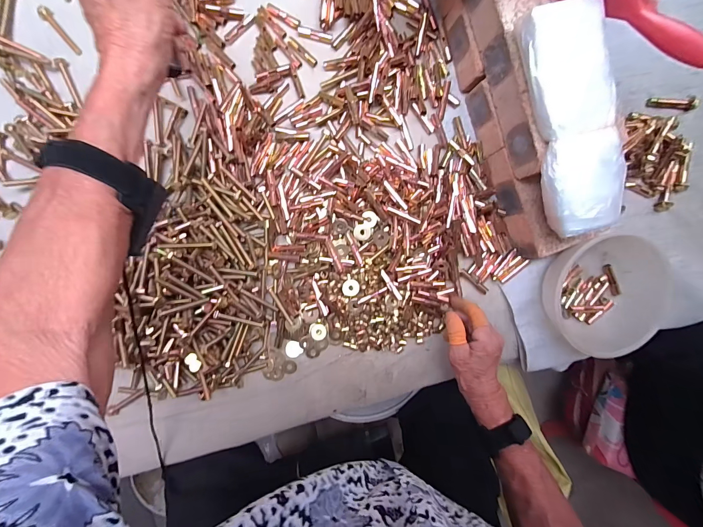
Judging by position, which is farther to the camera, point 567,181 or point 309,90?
point 309,90

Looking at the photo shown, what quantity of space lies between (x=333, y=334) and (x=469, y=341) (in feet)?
0.61

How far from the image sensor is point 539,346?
1.501ft

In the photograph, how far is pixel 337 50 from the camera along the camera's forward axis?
17.72 inches

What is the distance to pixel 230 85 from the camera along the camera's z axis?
1.458 ft

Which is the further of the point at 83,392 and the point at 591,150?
the point at 591,150

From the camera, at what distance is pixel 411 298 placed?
0.45m

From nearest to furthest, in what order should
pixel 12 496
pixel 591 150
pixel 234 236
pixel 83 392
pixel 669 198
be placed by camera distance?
pixel 12 496 < pixel 83 392 < pixel 591 150 < pixel 234 236 < pixel 669 198

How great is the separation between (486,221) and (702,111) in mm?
361

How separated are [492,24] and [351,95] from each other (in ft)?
0.58

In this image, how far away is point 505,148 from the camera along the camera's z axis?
0.40m

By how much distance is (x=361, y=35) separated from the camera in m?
0.44

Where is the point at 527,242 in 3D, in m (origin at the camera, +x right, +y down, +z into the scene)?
(0.234, -0.027, 0.426)

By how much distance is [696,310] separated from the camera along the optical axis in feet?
1.56

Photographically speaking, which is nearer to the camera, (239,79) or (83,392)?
(83,392)

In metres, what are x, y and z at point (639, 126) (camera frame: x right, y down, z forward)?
(0.405, -0.192, 0.451)

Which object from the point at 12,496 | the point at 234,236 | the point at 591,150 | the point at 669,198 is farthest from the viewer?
the point at 669,198

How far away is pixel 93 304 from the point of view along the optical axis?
0.20m

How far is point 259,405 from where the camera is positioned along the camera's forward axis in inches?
19.06

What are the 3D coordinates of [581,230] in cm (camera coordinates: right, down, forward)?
(25.6, -3.6, 35.7)

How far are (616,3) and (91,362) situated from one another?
0.56 m

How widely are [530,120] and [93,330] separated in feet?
1.43

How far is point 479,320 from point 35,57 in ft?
2.25
